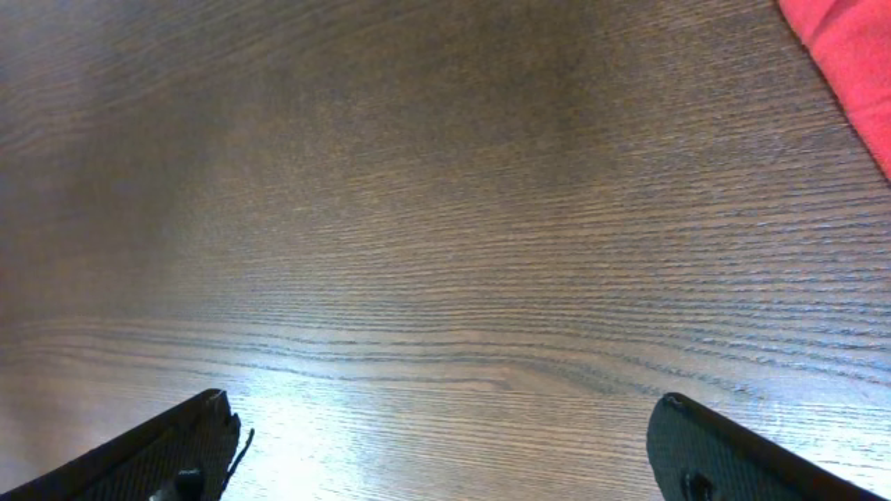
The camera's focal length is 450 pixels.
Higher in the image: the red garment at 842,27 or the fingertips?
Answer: The red garment at 842,27.
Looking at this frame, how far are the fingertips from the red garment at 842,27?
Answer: 16.2 cm.
